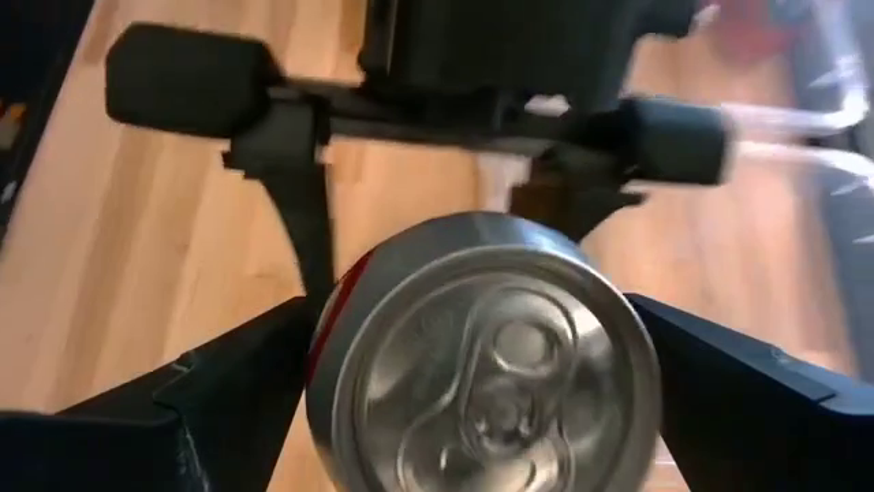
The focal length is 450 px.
Operator: What planar move lines the claw up with the red label near 344,291, no forward motion? Report lengths in inches. Format: JSON Positive means left and up.
Robot: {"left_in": 1, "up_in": 1}
Operator: Please find the distance between the can near 484,390 and the gripper's fingertips. Report lengths in inches. Format: JSON
Robot: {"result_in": 1}
